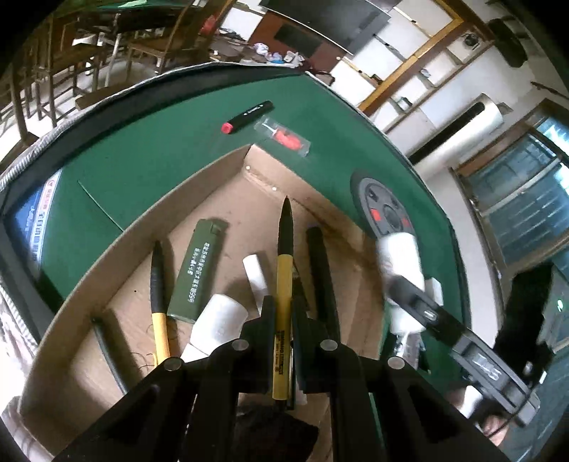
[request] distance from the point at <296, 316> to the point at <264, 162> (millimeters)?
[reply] Around 171 millimeters, point to point.
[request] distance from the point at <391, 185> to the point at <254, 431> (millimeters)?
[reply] Around 527 millimeters, point to point.
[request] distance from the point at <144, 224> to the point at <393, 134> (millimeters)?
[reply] Around 2616 millimeters, point to point.
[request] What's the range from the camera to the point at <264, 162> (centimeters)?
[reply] Roughly 21.6 centimeters.
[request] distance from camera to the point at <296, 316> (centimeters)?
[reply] Maybe 9.5 centimeters.
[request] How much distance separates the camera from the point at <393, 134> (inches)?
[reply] Looks like 78.4 inches.
